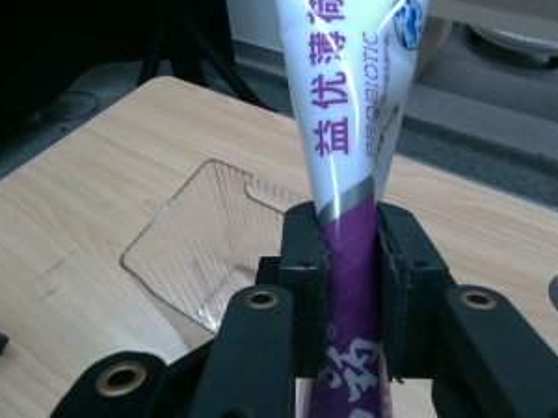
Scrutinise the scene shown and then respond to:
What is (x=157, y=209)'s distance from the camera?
1.345 feet

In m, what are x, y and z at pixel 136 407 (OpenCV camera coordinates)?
(-0.018, 0.025, 0.053)

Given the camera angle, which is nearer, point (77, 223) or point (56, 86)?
point (77, 223)

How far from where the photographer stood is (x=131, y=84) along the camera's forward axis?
166.6 centimetres

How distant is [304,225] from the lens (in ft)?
0.298

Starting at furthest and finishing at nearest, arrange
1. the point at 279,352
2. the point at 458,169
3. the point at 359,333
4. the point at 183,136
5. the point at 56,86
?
the point at 56,86, the point at 458,169, the point at 183,136, the point at 359,333, the point at 279,352

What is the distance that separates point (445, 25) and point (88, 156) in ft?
5.377

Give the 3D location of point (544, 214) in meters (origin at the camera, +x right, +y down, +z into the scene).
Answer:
(0.250, 0.005, 0.362)

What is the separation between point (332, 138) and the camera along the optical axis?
0.088 m

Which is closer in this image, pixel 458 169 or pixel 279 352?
pixel 279 352

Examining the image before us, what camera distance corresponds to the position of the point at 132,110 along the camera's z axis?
52.6cm

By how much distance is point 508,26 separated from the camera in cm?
111.4

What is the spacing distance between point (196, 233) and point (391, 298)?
0.734 feet

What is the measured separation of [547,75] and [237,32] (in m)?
1.248

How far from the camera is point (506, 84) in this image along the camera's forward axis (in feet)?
4.856

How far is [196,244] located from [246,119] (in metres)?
0.242

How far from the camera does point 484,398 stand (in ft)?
0.173

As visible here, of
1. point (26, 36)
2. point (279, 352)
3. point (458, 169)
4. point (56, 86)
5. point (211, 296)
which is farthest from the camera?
point (56, 86)

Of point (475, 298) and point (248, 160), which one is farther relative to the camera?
point (248, 160)

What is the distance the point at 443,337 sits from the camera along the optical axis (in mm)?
70

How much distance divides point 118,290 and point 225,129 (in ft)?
0.734

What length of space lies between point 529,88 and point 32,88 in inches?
69.70

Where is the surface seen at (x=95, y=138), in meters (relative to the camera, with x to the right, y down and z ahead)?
(-0.215, -0.083, 0.494)
